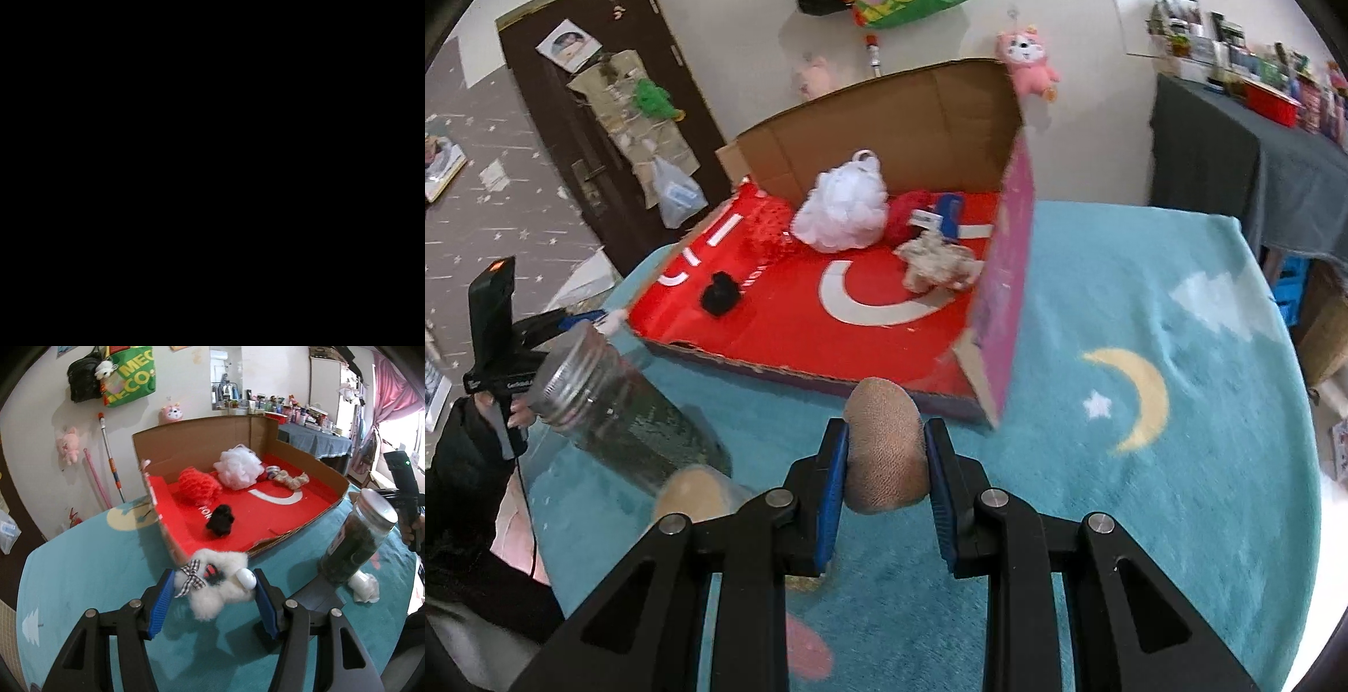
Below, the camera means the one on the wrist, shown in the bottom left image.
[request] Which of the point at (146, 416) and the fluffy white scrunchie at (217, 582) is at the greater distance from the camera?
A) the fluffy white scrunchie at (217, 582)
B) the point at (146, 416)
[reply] B
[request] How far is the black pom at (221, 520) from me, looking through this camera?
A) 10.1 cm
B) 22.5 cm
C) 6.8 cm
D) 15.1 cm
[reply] B
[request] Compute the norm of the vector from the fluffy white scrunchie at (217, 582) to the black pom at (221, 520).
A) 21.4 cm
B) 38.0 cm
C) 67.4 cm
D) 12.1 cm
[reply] D
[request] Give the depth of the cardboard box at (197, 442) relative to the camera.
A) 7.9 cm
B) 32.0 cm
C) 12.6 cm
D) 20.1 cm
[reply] B
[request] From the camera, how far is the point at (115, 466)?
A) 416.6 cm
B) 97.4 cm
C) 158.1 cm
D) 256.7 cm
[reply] B
